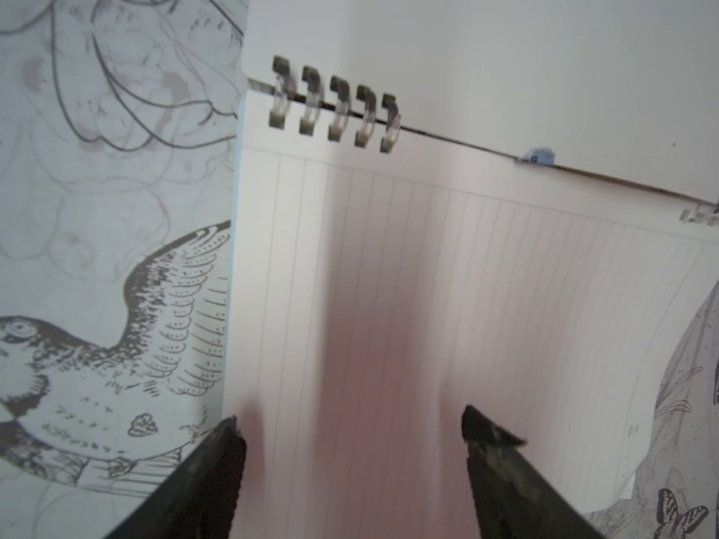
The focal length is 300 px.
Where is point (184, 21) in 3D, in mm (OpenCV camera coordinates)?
(-54, -71, 91)

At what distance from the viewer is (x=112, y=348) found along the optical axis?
0.321 feet

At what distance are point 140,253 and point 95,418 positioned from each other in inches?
2.12

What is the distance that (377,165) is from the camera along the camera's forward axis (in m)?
0.110

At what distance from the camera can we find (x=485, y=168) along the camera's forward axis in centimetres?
12.1

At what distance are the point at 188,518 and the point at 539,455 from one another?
0.181 meters

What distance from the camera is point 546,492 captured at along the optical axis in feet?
0.220

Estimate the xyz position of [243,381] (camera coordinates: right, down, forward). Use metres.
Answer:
(-0.043, 0.039, 0.113)

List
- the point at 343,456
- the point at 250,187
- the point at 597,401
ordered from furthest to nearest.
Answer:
the point at 597,401 → the point at 343,456 → the point at 250,187

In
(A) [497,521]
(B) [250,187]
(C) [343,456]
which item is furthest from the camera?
(C) [343,456]

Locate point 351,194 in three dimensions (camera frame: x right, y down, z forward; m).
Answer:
(-0.003, -0.026, 0.111)

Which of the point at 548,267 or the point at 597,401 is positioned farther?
the point at 597,401

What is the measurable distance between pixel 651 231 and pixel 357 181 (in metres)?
0.165

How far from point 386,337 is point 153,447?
9.3cm

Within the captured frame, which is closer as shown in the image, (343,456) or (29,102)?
(29,102)

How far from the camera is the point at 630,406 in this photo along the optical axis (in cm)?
19.9

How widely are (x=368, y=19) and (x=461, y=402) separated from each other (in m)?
0.154

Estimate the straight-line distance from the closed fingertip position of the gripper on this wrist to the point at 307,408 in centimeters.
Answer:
3.4

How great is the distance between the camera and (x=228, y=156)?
0.100 m

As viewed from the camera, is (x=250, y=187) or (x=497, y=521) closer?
(x=497, y=521)

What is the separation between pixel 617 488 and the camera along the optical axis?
0.212 metres

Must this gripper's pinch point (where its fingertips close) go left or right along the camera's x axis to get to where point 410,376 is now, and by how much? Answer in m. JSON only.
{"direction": "right", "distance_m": 0.024}

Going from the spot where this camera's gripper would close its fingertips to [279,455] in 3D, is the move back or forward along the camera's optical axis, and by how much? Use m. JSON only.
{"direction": "forward", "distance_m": 0.027}

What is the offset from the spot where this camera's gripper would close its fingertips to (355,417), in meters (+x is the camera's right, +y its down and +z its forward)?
(0.000, 0.010, 0.036)

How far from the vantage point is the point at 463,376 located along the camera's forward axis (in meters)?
0.146

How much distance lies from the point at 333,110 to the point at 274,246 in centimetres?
4.9

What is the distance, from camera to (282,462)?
12.4cm
